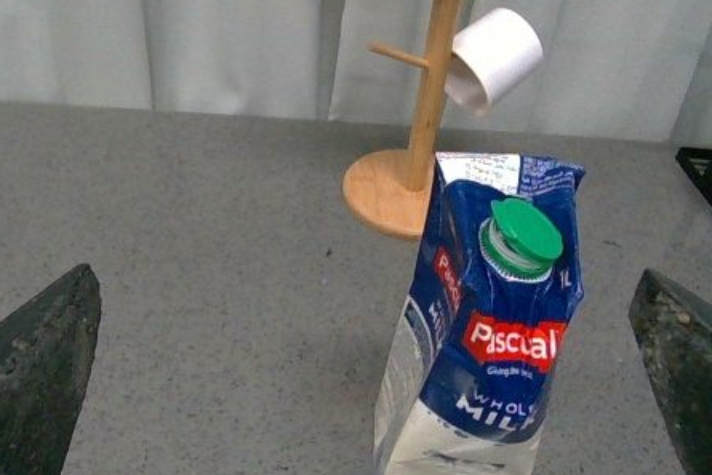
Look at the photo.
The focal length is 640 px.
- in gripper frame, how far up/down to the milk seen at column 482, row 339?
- 4.4 in down
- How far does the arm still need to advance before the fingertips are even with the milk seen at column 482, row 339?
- 4.1 in
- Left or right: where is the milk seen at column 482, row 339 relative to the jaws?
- Right
